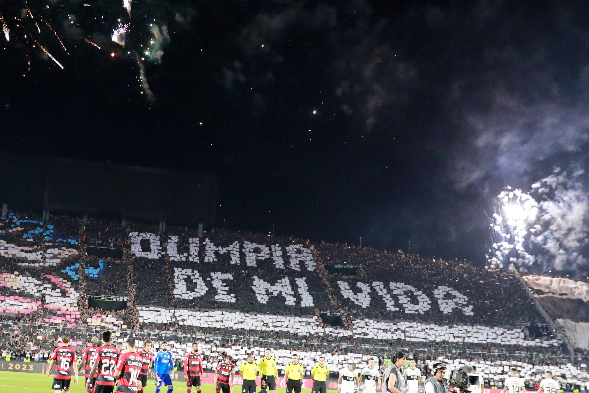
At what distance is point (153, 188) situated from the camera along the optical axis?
66.3 metres

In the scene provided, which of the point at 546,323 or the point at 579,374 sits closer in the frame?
the point at 579,374

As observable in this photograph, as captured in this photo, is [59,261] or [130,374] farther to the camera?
[59,261]

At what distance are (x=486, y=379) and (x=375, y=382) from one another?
88.4 ft

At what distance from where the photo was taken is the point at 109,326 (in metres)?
49.0

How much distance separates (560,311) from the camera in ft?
208

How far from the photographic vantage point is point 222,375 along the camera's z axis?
2088 centimetres

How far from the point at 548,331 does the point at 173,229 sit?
39825 mm

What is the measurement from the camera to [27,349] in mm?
44048

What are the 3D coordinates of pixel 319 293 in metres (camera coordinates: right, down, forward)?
(2.49, 9.85, 62.82)

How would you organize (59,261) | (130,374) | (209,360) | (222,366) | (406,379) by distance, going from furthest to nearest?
(59,261), (209,360), (222,366), (406,379), (130,374)

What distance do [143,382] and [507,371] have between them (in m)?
39.4

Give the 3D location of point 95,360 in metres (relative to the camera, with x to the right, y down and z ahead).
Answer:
(-4.92, 4.06, 14.72)

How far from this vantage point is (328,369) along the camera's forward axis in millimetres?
41068

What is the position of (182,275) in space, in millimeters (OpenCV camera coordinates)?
(-11174, 7860, 60359)

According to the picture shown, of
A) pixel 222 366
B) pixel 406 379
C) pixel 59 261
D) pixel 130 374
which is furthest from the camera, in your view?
pixel 59 261

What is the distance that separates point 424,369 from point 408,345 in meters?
18.1

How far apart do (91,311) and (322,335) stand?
2026 centimetres

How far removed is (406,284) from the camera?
221 ft

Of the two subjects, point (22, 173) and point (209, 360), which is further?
point (22, 173)

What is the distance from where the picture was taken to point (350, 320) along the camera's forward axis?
192ft

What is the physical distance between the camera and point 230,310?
184 feet

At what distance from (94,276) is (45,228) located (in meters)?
9.68
